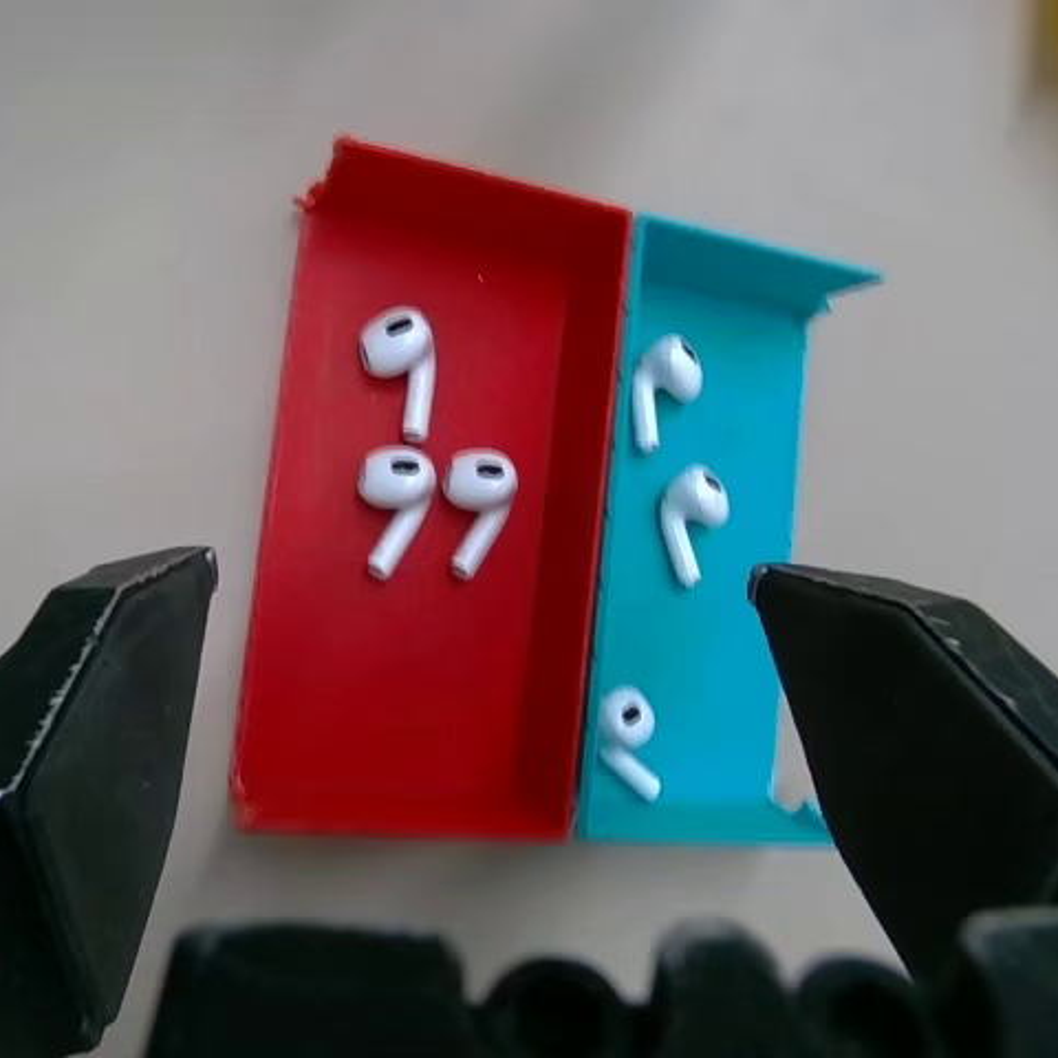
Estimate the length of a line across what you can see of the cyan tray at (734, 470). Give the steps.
Physical span ≈ 14.8 cm
Opposite edges: (701, 843), (755, 244)
Span in pixels = √((755 − 701)² + (843 − 244)²) = 601 px
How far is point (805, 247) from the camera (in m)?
0.25
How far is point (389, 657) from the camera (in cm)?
21.1
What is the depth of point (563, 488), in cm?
21.7
